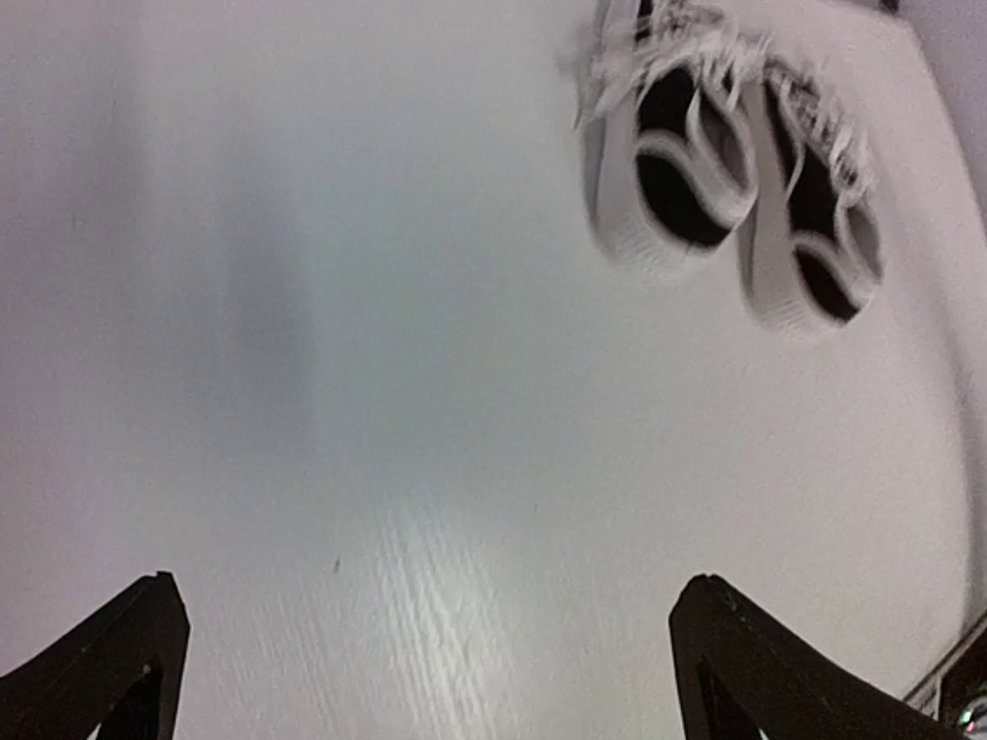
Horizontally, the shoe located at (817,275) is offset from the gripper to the right.
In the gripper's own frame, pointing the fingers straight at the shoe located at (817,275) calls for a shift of 23.9 centimetres to the right and 3.0 centimetres down.
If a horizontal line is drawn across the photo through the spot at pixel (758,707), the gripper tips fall above it.
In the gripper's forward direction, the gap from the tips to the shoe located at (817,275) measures 23.9 centimetres.
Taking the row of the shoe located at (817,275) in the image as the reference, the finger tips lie below it.
